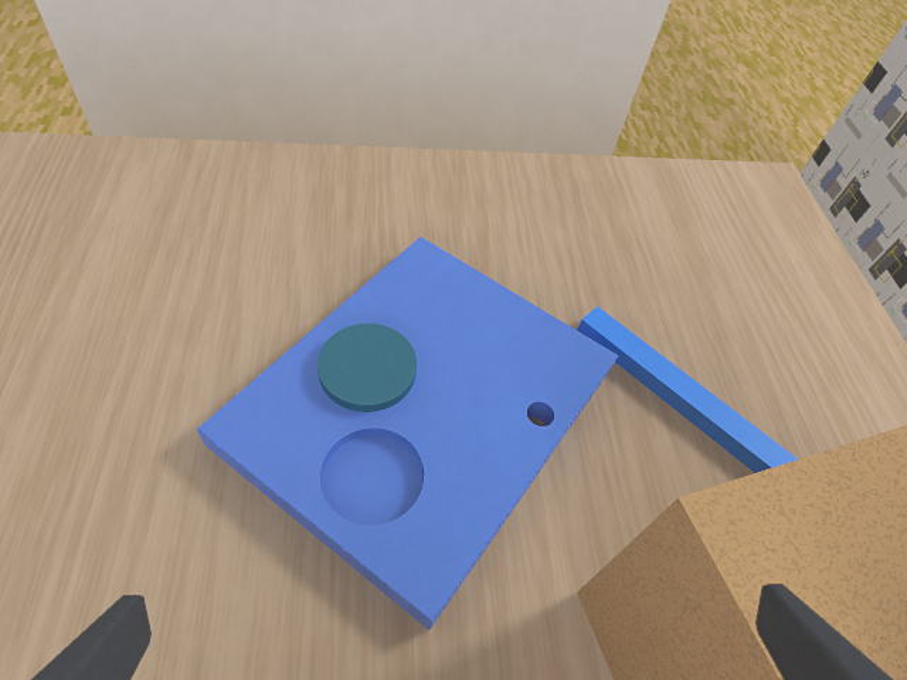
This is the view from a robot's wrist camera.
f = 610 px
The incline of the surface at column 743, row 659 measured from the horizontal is 90°.
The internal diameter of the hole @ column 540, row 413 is 1.3 centimeters.
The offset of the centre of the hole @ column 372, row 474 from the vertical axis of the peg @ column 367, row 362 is 5.2 centimeters.
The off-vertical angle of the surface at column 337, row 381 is 90°.
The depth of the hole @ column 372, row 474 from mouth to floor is 0.7 centimeters.
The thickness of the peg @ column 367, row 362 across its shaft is 4.5 centimeters.
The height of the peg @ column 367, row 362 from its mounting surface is 0.6 centimeters.
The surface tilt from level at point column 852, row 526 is 0°.
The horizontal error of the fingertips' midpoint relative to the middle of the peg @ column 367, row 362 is 13.7 centimeters.
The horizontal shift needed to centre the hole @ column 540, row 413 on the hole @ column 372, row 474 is 8.1 centimeters.
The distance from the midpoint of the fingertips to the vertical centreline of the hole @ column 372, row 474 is 8.5 centimeters.
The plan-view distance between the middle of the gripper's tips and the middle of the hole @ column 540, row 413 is 12.9 centimeters.
